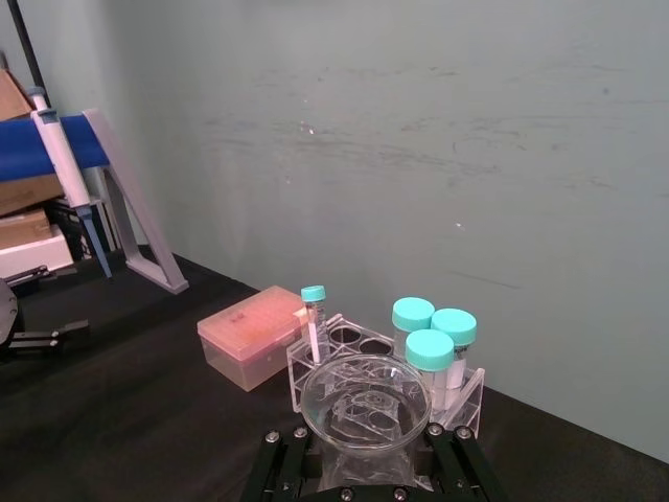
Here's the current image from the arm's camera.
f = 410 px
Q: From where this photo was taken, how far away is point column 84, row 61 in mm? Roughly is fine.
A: 1407
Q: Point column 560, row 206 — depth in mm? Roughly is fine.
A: 576
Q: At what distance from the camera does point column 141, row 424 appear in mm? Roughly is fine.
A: 400
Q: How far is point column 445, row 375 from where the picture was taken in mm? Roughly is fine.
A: 292
